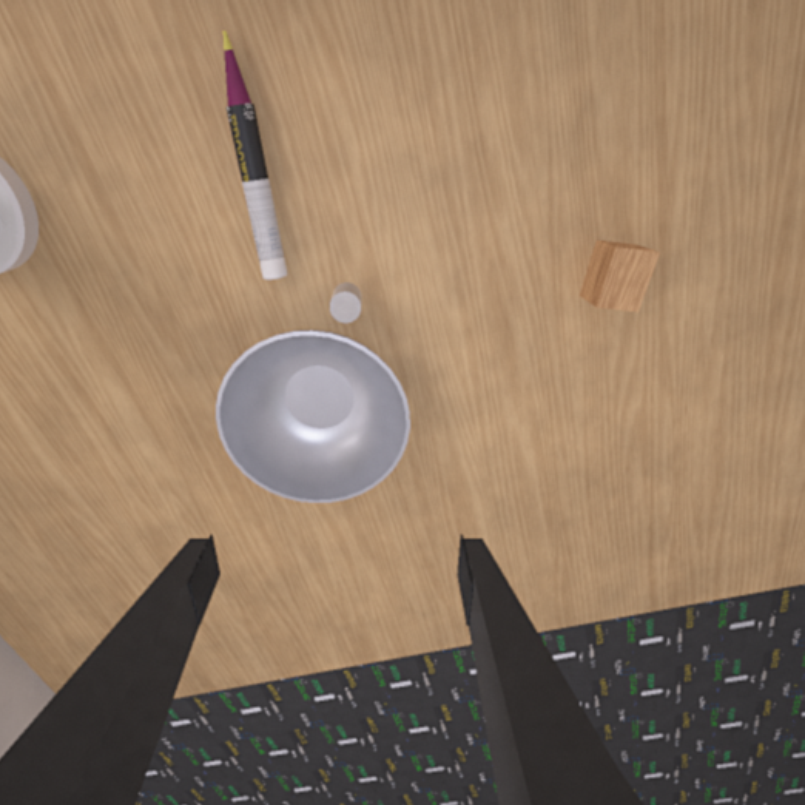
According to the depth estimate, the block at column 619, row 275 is 35.0 cm from the camera.
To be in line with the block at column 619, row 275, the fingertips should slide 17.9 cm right.
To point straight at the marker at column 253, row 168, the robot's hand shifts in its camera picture up.
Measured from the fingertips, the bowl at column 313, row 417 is 31.3 cm away.
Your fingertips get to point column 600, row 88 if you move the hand 15.5 cm right, 13.7 cm up and 29.5 cm forward.
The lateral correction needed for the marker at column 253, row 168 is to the left.
